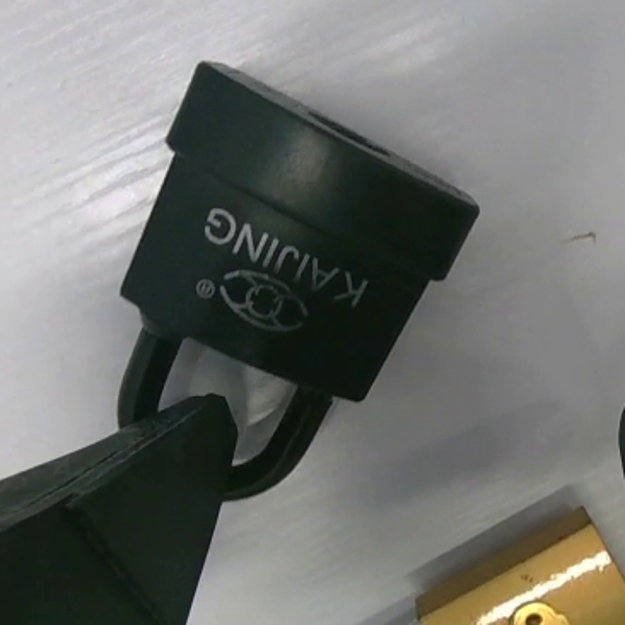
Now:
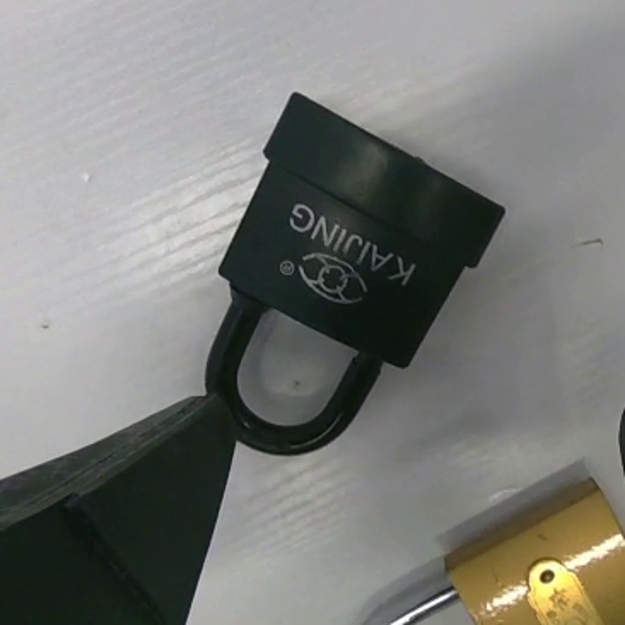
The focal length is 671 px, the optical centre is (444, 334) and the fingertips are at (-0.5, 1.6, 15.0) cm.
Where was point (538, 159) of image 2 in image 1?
[517, 139]
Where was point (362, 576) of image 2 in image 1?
[322, 622]
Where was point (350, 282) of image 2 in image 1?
[286, 305]
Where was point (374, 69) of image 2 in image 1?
[313, 25]
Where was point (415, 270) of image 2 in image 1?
[368, 288]
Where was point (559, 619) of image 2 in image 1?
out of view
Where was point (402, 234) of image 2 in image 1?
[348, 244]
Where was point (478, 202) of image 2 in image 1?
[445, 201]
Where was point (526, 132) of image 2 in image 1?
[502, 105]
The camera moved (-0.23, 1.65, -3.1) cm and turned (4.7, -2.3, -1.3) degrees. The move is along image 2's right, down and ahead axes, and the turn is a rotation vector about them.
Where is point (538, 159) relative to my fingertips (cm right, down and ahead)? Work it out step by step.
In image 1: (517, 139)
Lens distortion: small
Corrected for the turn = (517, 139) rotated by (-4.7, 2.3, 1.3) degrees = (546, 199)
Shift in y = 199 - 159 = 40 px
Pixels from centre = 199 - 334 = -135 px
Depth = (focal length * move down - pixels from centre * move ahead) / shift = (671 * 1.65 - (-135) * (-3.1)) / 40 = (1107.15 - 418.5) / 40 = 688.65 / 40 = 17.2 cm
Right of the camera = (x - centre x) * depth / focal length = (538 - 444) * 17.2 / 671 = 2.4 cm
Down from the camera = (y - centre y) * depth / focal length = (159 - 334) * 17.2 / 671 = -4.5 cm
From the fingertips = (right, down, depth) - fingertips = (2.4, -4.5, 17.2) - (-0.5, 1.6, 15.0) = (2.9, -6.1, 2.2) cm
Between the fingers? no
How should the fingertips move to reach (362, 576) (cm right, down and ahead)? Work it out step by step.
In image 1: (322, 622)
Lens distortion: small
Corrected for the turn = (322, 622) rotated by (-4.7, 2.3, 1.3) degrees = (338, 685)
Shift in y = 685 - 576 = 109 px
Pixels from centre = 685 - 334 = 351 px
Depth = (focal length * move down - pixels from centre * move ahead) / shift = (671 * 1.65 - 351 * (-3.1)) / 109 = (1107.15 - (-1088.1)) / 109 = 2195.25 / 109 = 20.1 cm
Right of the camera = (x - centre x) * depth / focal length = (362 - 444) * 20.1 / 671 = -2.5 cm
Down from the camera = (y - centre y) * depth / focal length = (576 - 334) * 20.1 / 671 = 7.2 cm
From the fingertips = (right, down, depth) - fingertips = (-2.5, 7.2, 20.1) - (-0.5, 1.6, 15.0) = (-2.0, 5.6, 5.1) cm
Between the fingers? no
